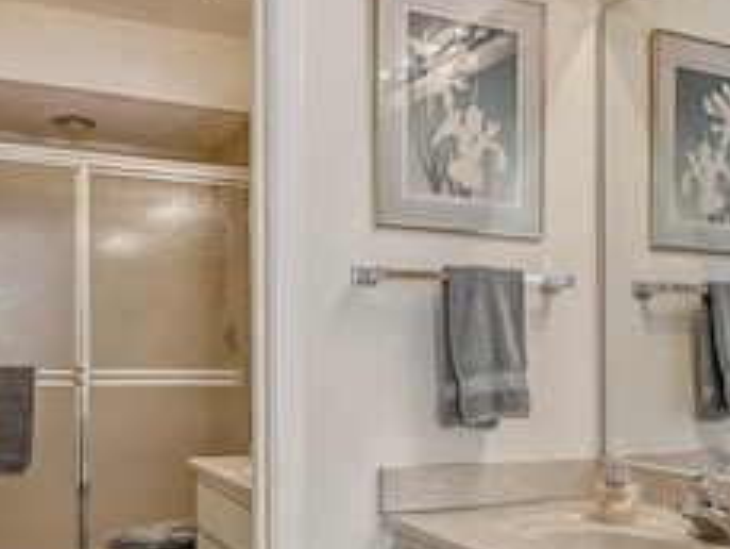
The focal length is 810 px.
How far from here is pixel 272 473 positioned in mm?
1566

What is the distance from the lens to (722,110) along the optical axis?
5.78 feet

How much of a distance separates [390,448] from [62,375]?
224 cm

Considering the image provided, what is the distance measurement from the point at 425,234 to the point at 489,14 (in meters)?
0.51

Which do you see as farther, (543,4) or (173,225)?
(173,225)

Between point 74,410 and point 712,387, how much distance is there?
2.70 metres

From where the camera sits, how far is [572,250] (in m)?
1.90

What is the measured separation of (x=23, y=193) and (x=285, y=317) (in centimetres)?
233

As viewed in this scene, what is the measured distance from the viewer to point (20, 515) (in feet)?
11.1

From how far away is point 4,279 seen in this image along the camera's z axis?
341 cm

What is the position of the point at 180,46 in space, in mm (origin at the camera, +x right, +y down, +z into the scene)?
(-755, -911, 3394)

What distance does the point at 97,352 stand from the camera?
3.54 meters

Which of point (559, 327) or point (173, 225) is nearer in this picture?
point (559, 327)

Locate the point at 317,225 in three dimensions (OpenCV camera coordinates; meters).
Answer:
(-0.10, -0.09, 1.65)

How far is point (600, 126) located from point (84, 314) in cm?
242

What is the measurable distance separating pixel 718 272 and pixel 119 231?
8.71 ft

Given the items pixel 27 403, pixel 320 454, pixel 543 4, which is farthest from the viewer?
pixel 27 403

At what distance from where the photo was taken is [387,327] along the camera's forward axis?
67.0 inches

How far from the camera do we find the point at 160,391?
3.66 metres

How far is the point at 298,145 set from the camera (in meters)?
1.62

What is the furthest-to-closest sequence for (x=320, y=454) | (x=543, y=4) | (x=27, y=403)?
(x=27, y=403) > (x=543, y=4) > (x=320, y=454)

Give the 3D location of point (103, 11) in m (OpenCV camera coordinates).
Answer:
(-1.00, -0.99, 3.20)

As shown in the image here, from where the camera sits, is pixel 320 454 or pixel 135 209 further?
pixel 135 209
